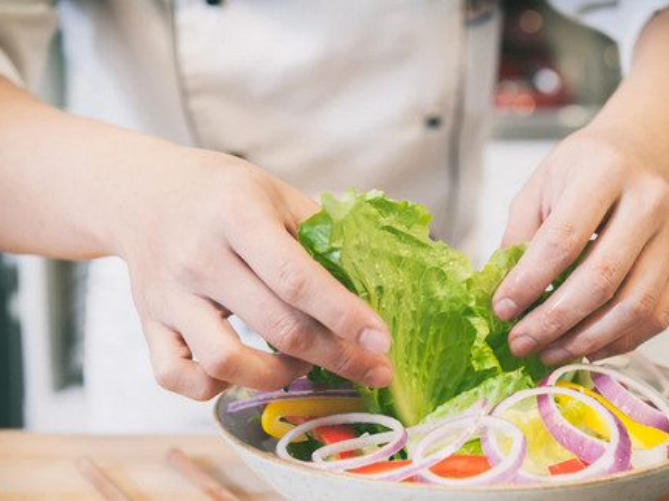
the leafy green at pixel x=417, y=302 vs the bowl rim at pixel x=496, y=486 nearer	bowl rim
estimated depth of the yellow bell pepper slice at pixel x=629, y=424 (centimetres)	54
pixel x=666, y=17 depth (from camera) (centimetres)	73
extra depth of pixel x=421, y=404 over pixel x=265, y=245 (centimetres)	8
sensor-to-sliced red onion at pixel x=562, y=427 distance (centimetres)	52
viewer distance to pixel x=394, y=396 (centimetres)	56
